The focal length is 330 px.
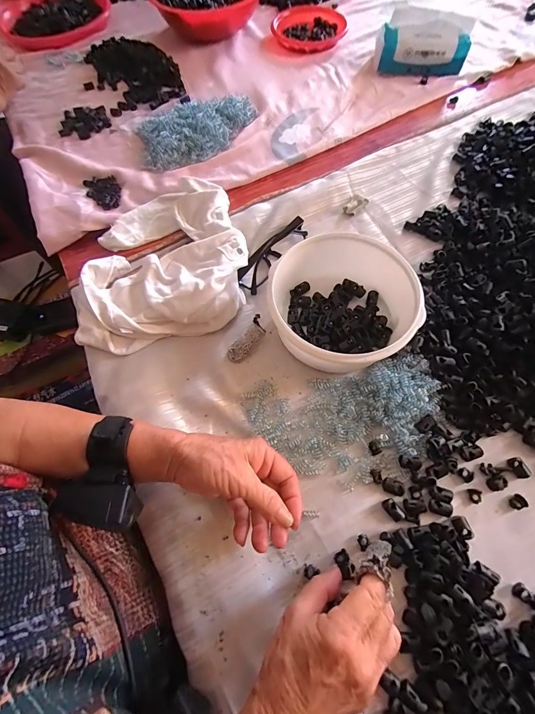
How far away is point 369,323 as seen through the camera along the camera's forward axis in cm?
40.6

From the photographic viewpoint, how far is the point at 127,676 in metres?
0.285

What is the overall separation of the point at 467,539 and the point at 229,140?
0.675m

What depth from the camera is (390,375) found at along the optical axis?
1.234ft

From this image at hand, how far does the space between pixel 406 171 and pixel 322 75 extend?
322 mm

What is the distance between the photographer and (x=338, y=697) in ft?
0.800

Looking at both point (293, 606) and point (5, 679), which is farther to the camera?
point (293, 606)

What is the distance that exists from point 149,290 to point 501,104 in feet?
2.310

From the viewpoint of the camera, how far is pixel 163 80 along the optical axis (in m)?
0.674

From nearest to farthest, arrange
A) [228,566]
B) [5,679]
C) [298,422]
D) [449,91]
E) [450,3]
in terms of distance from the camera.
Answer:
[5,679]
[228,566]
[298,422]
[449,91]
[450,3]

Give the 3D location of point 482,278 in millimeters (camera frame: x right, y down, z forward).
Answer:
(260, -99, 410)

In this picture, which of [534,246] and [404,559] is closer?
[404,559]

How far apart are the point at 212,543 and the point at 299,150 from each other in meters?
0.610

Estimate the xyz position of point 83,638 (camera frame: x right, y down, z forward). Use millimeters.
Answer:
(-141, 212, 252)

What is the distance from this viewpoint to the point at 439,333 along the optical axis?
39.1 centimetres

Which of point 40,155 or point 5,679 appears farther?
point 40,155

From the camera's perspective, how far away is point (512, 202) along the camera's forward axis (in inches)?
18.29

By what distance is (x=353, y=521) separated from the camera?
338 mm

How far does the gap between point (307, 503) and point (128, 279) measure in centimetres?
35.8

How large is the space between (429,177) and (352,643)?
1.915ft

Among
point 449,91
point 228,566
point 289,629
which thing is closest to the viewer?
point 289,629

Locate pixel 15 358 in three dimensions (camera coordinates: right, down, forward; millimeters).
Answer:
(-588, 0, 724)

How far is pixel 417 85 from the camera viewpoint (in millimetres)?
614
